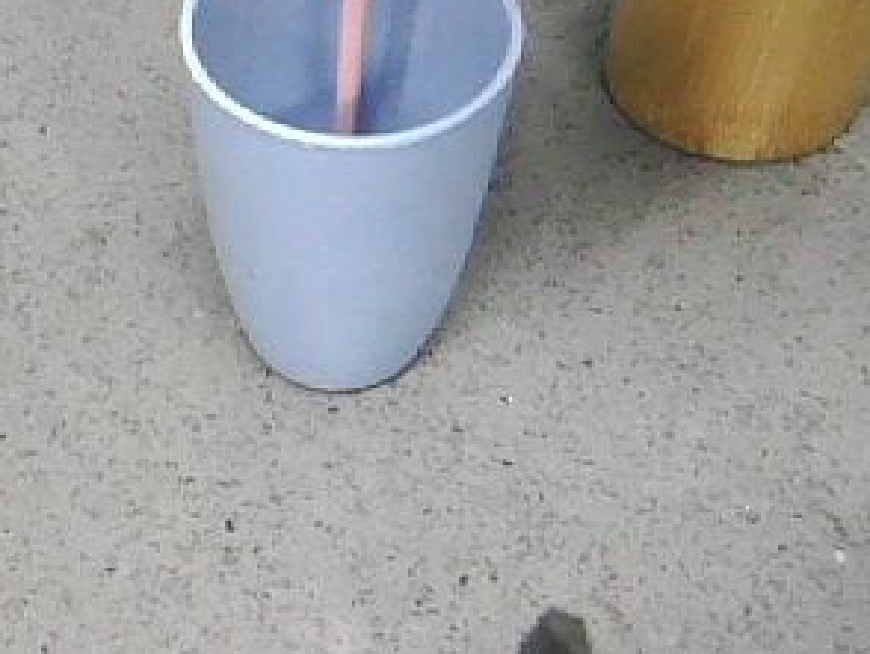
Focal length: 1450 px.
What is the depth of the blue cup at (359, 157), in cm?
33.9
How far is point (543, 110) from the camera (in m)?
0.468
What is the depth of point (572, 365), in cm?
40.9
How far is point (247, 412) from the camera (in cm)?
40.2
